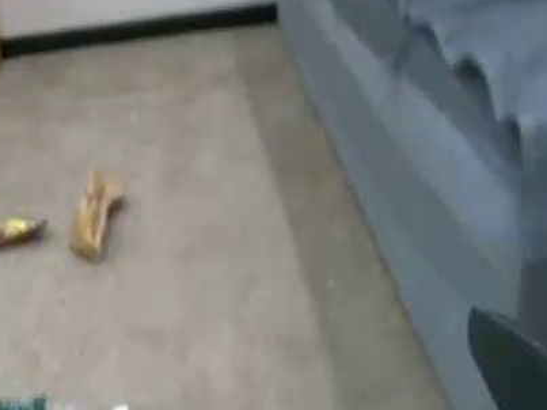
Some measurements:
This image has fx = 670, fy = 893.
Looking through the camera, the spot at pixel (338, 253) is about 1059 mm away.
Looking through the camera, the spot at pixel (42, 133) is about 1471 mm away.
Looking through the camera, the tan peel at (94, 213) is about 1076 mm away.
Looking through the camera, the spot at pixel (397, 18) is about 833 mm away.
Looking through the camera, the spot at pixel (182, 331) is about 905 mm away.
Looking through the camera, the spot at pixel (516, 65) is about 625 mm away.
